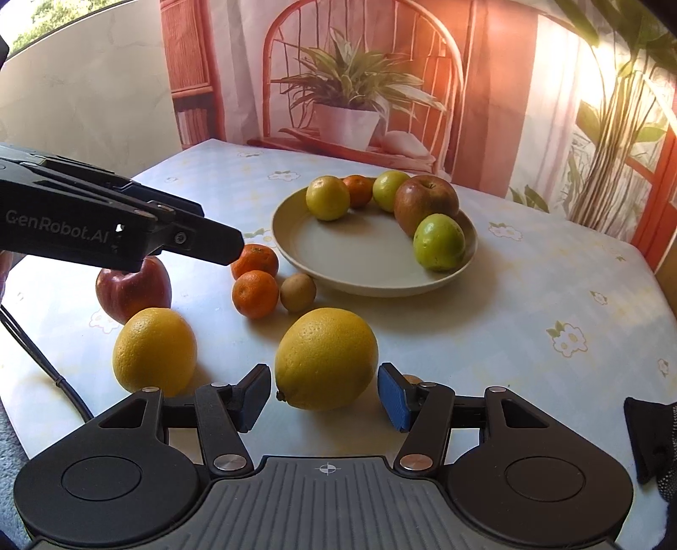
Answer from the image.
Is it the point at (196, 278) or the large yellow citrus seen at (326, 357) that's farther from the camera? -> the point at (196, 278)
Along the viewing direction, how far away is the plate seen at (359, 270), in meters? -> 0.272 metres
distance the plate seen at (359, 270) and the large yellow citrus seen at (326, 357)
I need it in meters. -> 0.153 metres
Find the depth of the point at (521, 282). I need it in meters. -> 0.264 metres
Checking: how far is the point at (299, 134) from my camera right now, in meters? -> 0.620 metres
